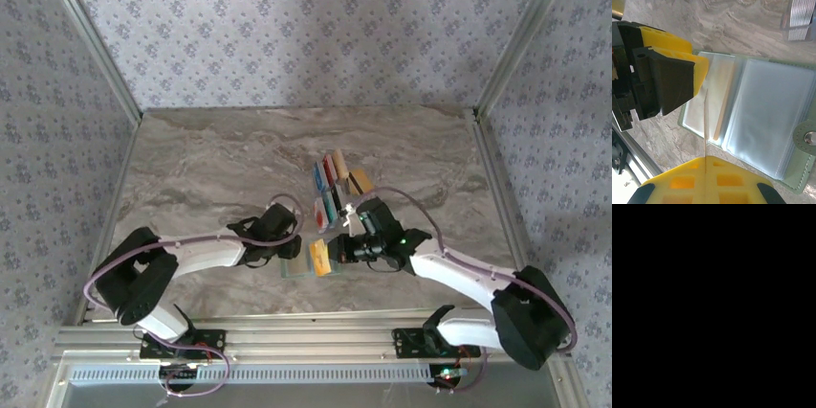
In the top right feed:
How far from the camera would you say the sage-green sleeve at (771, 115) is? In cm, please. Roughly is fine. It's 15 cm away.
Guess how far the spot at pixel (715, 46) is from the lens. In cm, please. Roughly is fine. 20 cm.
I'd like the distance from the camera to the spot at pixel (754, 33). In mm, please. 168 mm from the camera.
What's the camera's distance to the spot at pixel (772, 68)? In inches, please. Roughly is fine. Somewhere near 6 in.
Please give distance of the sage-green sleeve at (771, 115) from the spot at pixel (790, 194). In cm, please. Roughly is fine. That's roughly 7 cm.
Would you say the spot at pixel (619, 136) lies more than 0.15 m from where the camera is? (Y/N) Y
